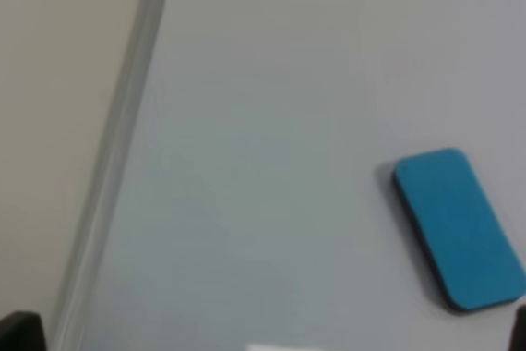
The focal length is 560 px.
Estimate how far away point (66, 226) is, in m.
0.42
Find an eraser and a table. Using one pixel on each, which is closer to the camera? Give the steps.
Eraser: at (458, 228), depth: about 37.2 cm
Table: at (18, 138), depth: about 45.9 cm
Comparison: 37.2 < 45.9
Closer to the camera: eraser
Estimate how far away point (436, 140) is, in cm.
42.2
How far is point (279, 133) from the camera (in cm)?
43.4
